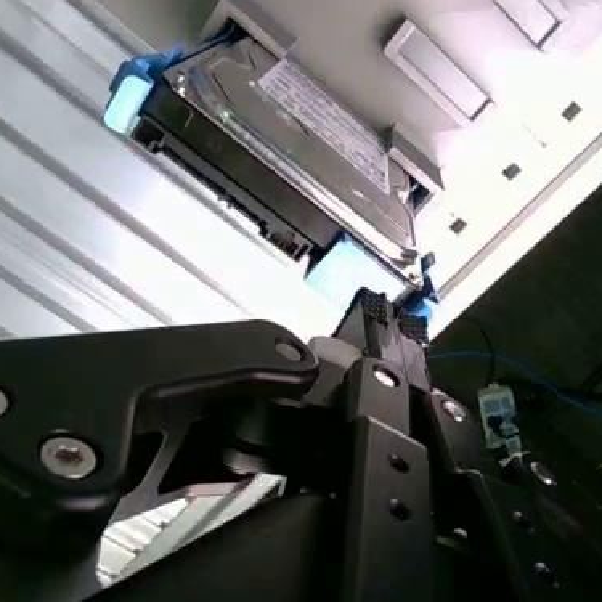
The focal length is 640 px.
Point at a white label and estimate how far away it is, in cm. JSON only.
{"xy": [284, 82], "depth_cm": 24.8}
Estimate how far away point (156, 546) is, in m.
0.503
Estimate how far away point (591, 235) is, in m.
1.175
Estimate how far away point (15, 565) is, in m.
0.069
